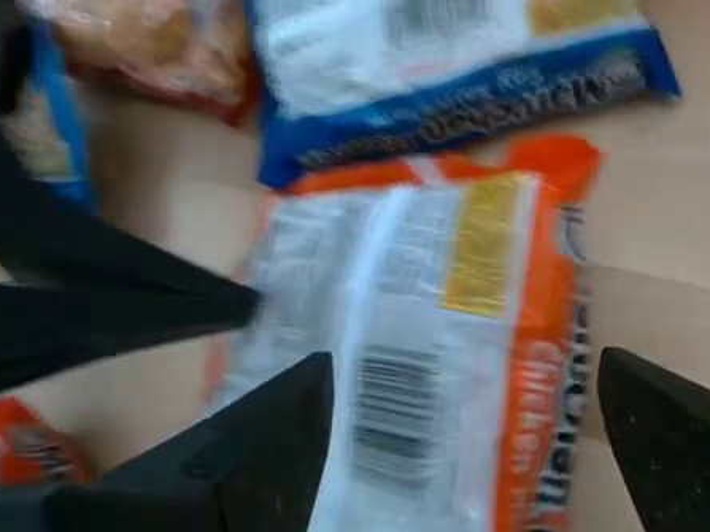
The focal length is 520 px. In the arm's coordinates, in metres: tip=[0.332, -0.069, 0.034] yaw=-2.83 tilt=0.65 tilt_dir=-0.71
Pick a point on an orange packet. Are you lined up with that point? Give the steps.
Orange packet: at (421, 318)
Spot straight below the gripper: (514, 378)
Offset right in the picture ≈ -0.016 m
Offset up in the picture ≈ 0.015 m
Picture right, in the arm's axes = (cos(yaw), sin(yaw)) = (cos(-2.83), sin(-2.83)) = (-0.952, -0.307)
Picture up, in the arm's axes = (-sin(yaw), cos(yaw)) = (0.307, -0.952)
Move = offset right × picture right + offset up × picture up = -0.016 × (-0.952, -0.307) + 0.015 × (0.307, -0.952) = (0.020, -0.009) m
New position = tip + move = (0.332, -0.069) + (0.020, -0.009) = (0.352, -0.078) m
Length of the move = √(0.020² + (-0.009)²) = 0.022 m
Lined up (within 0.02 m)? 0.022 ≥ 0.02, so no
